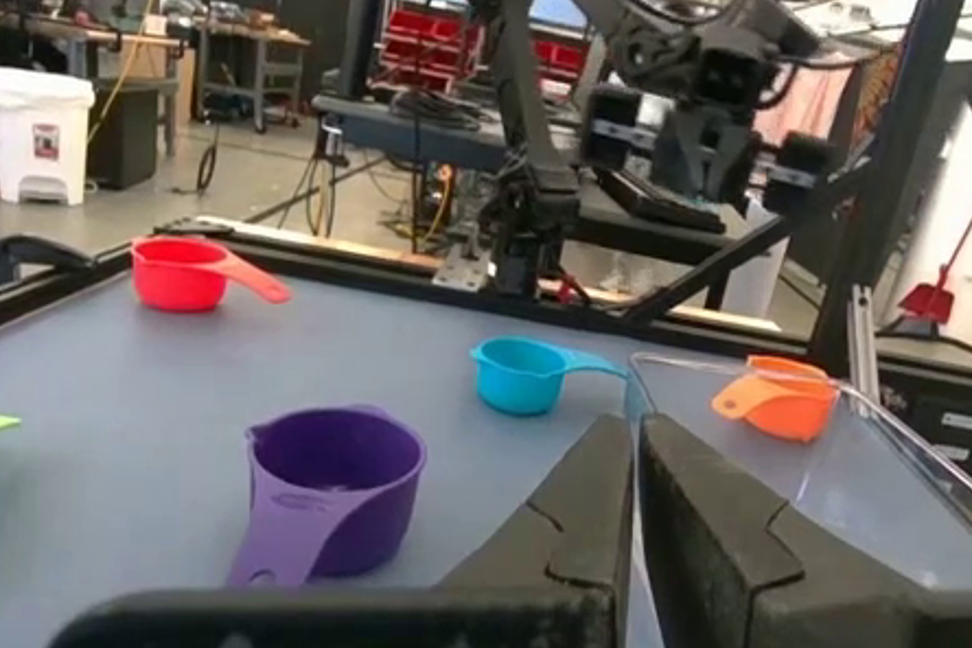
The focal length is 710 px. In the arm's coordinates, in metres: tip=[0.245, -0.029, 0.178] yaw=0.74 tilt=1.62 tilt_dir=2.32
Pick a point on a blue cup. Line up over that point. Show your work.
Blue cup: pixel (528, 379)
Spot straight below the gripper: below the image
Gap right in the image ≈ -0.009 m
Gap up in the image ≈ 0.392 m
Image right, in the arm's axes = (cos(yaw), sin(yaw)) = (cos(0.74), sin(0.74)) = (0.738, 0.674)
Image up, in the arm's axes = (-sin(yaw), cos(yaw)) = (-0.674, 0.738)
Move = gap right × image right + gap up × image up = -0.009 × (0.738, 0.674) + 0.392 × (-0.674, 0.738) = (-0.271, 0.283) m
Goal = tip + move = (0.245, -0.029) + (-0.271, 0.283) = (-0.026, 0.254) m
Length of the move = √((-0.271)² + 0.283²) = 0.392 m
Lined up before moving (within 0.02 m)? 0.392 ≥ 0.02, so no
